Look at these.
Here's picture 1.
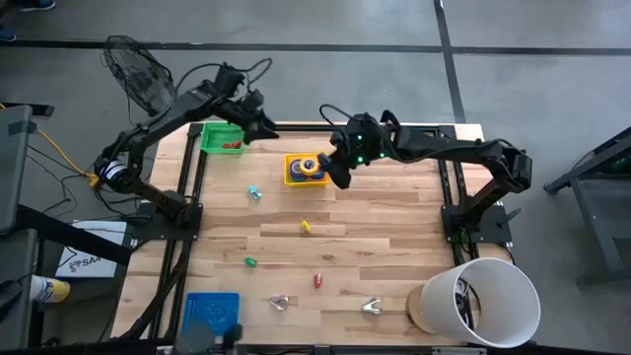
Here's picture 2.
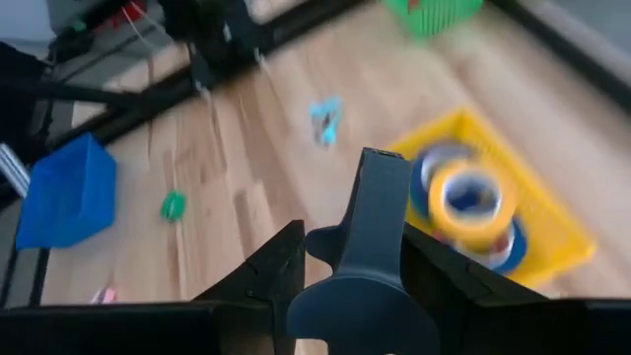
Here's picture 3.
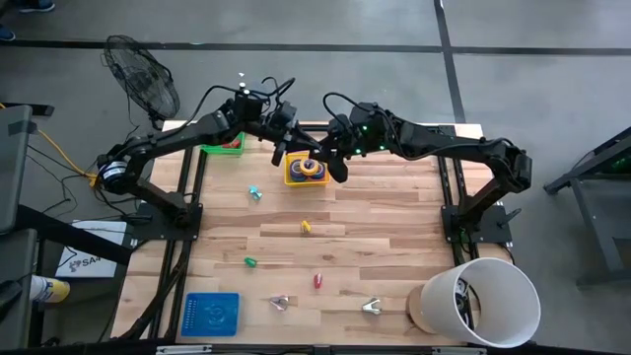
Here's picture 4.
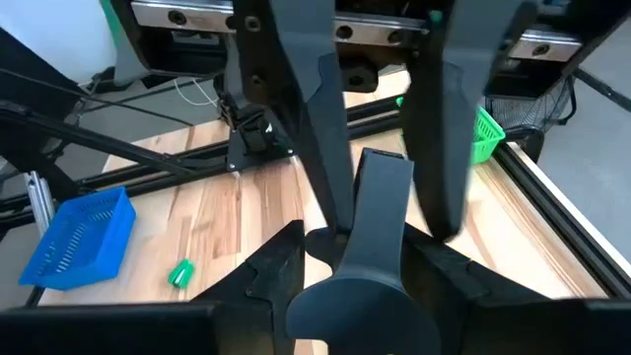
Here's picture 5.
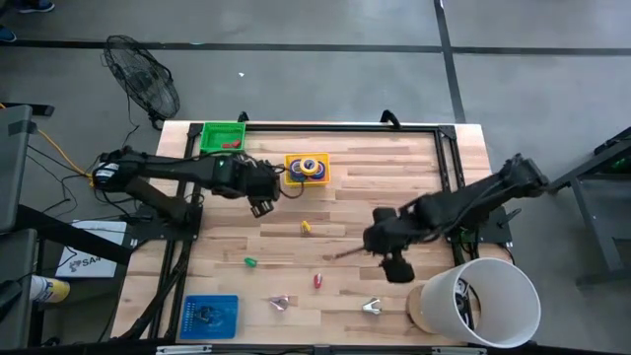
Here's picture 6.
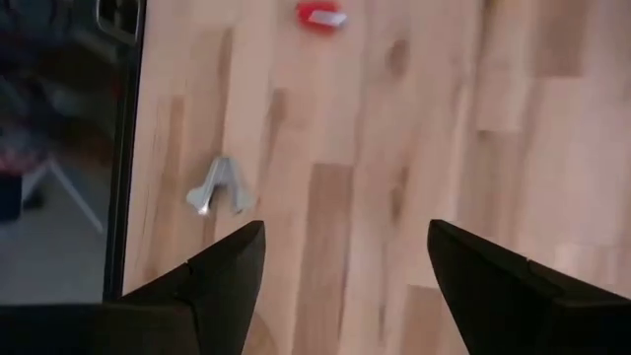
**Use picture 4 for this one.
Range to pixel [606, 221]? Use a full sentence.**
The estimated depth of pixel [606, 221] from the camera is 126.4 cm.

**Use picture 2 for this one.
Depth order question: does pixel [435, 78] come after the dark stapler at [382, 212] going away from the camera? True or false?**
true

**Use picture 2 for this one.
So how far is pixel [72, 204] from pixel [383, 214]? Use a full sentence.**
The estimated distance from pixel [383, 214] to pixel [72, 204] is 59.5 cm.

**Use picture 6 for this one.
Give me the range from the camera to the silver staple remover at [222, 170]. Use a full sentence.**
In camera coordinates, the silver staple remover at [222, 170] has a depth of 31.0 cm.

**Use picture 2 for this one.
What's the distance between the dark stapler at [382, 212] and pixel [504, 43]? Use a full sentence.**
The segment joining the dark stapler at [382, 212] and pixel [504, 43] has a length of 39.5 cm.

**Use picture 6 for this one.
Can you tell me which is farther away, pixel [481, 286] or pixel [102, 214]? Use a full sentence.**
Between pixel [481, 286] and pixel [102, 214], the greater distance from the camera belongs to pixel [102, 214].

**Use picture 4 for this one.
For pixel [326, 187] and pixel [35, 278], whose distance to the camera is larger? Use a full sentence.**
Of pixel [326, 187] and pixel [35, 278], the one with the larger depth is pixel [35, 278].

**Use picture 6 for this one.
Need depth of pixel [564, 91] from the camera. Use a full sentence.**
The distance between the lens and pixel [564, 91] is 26.8 cm.

